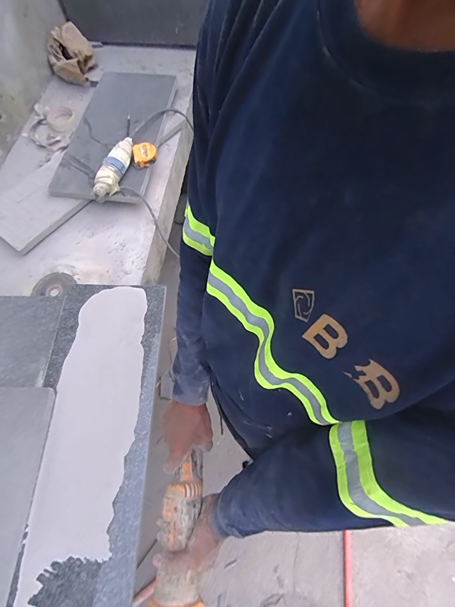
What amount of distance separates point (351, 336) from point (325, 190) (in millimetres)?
85

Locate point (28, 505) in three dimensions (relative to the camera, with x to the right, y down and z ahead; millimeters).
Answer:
(-327, 331, 501)

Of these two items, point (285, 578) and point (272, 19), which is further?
point (285, 578)

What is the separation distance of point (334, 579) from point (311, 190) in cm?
140.4

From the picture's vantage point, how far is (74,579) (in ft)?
1.53

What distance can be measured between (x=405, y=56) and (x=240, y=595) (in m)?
1.46

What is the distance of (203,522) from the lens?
0.46m

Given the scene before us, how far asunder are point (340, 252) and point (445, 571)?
1.52 m

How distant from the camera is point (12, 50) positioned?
2.831 ft

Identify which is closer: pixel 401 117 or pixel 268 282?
pixel 401 117

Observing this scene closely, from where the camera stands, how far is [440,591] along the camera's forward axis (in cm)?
107.2

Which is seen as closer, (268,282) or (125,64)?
(268,282)

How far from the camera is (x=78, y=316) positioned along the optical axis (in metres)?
0.64

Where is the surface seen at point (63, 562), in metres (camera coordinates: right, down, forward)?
(-0.255, 0.403, 0.475)

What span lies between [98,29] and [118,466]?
1.35 meters

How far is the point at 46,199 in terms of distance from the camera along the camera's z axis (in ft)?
2.56

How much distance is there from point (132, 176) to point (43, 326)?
42.7 cm

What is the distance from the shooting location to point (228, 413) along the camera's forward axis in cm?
45.6

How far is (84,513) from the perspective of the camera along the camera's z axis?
1.643 ft

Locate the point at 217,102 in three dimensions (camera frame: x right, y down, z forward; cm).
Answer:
(-0.8, -15.8, 24.0)

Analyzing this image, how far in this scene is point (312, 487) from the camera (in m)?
0.28

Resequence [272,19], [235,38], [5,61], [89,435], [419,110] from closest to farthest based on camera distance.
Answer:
[419,110] → [272,19] → [235,38] → [89,435] → [5,61]

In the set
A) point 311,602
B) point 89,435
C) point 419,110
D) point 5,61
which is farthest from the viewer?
point 311,602
